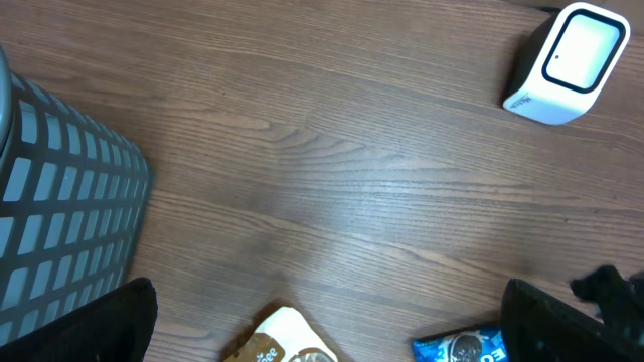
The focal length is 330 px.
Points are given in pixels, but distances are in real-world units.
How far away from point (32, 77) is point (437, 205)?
0.566 metres

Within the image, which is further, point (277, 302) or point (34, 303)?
point (277, 302)

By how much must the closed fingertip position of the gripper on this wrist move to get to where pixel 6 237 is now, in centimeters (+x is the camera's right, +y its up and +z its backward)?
(-18.6, 0.1, -9.5)

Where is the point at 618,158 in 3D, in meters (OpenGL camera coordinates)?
(0.421, 0.033, -0.463)

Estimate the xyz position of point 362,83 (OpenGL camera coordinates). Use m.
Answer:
(0.054, 0.135, -0.451)

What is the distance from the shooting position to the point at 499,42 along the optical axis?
46.6 cm

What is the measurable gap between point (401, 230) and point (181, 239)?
0.954ft

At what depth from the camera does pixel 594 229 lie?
45.4 cm

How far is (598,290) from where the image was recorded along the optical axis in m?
0.309

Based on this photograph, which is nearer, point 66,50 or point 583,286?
point 583,286

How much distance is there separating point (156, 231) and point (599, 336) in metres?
0.452

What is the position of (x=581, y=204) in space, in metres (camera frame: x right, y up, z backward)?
(0.362, -0.032, -0.455)

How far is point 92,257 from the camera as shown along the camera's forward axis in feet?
0.964

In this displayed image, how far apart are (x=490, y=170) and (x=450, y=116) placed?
94 millimetres

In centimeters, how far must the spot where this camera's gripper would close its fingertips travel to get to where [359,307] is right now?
36.3

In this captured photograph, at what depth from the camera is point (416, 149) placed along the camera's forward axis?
0.449 metres

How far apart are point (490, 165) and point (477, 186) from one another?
3.6 cm

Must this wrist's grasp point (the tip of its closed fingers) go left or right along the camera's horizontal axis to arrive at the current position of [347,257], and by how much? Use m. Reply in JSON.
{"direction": "right", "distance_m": 0.032}

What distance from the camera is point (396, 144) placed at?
1.469 feet

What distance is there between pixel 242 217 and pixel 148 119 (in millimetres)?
181

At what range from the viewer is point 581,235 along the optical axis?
452mm

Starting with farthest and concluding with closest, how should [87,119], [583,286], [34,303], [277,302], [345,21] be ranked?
1. [345,21]
2. [277,302]
3. [583,286]
4. [87,119]
5. [34,303]

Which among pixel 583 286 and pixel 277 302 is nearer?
pixel 583 286

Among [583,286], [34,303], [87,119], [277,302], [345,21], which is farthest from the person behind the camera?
[345,21]

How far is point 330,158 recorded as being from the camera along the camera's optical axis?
44.1 cm

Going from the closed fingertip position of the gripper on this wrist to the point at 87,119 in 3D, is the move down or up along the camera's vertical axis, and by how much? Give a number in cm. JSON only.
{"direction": "up", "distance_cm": 8.6}

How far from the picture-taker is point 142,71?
43.6 cm
